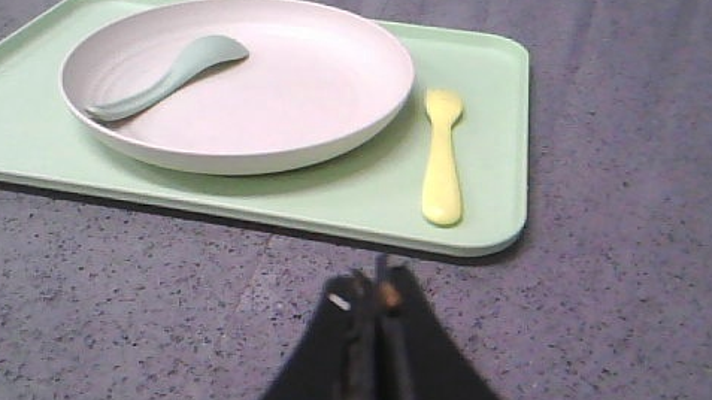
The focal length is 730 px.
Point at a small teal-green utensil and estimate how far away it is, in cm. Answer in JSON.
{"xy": [211, 50], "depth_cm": 52.6}
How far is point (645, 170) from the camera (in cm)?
45.1
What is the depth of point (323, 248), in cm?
37.7
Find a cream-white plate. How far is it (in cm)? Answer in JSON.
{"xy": [324, 78], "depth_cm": 53.2}
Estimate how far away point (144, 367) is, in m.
0.31
